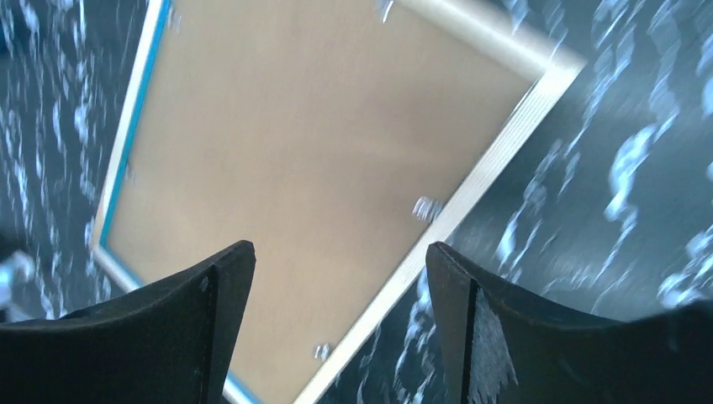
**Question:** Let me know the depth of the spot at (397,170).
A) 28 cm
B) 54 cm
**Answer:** A) 28 cm

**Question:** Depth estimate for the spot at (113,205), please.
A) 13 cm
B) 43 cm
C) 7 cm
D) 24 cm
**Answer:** B) 43 cm

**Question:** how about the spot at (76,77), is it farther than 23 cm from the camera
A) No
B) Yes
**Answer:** B) Yes

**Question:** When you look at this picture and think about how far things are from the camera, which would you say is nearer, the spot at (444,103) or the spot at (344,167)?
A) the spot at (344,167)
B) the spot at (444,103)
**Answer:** B) the spot at (444,103)

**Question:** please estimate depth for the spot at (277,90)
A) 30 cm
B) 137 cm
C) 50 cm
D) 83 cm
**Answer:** A) 30 cm

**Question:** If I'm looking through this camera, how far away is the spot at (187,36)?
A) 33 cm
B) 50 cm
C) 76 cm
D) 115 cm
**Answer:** A) 33 cm

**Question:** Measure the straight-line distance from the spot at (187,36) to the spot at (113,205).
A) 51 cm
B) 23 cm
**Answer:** B) 23 cm

